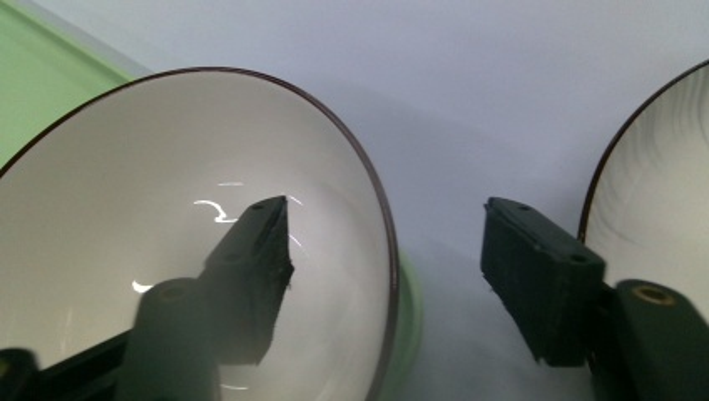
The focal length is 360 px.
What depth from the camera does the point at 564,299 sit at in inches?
2.69

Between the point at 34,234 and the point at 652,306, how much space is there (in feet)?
0.467

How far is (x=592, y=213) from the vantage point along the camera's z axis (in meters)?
0.105

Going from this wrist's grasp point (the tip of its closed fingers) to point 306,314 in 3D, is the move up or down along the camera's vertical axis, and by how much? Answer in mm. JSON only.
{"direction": "down", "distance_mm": 33}

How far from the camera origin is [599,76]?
14.8 centimetres

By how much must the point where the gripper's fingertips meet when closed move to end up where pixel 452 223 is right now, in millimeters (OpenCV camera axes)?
(29, 0, 25)

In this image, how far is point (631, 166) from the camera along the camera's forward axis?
0.370 feet

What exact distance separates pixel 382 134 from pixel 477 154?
40 millimetres

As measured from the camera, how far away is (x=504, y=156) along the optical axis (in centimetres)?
14.3

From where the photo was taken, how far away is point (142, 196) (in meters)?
0.104

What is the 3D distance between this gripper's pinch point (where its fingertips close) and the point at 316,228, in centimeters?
2.6

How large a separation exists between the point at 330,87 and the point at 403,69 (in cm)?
3.5

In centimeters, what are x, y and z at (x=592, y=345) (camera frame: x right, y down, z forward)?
(4.7, 2.8, 7.1)

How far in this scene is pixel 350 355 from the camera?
109 mm

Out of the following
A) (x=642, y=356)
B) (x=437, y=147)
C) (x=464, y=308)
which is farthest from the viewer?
(x=437, y=147)

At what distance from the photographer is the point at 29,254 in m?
0.093

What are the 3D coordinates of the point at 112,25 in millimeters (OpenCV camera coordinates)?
(-141, -103, 211)

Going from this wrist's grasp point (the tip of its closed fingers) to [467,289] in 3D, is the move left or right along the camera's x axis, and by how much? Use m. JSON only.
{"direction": "right", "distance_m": 0.032}

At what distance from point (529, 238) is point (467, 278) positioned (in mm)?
55

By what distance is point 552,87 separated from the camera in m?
0.149

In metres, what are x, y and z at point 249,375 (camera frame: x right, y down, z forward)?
(-0.036, 0.061, 0.127)

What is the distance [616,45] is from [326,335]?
0.166 metres

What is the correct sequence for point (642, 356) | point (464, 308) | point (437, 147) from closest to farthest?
1. point (642, 356)
2. point (464, 308)
3. point (437, 147)

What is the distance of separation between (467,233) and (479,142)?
0.038 metres

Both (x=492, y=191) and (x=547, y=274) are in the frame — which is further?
(x=492, y=191)

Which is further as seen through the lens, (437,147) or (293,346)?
(437,147)

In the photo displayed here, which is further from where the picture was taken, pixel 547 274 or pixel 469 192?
pixel 469 192
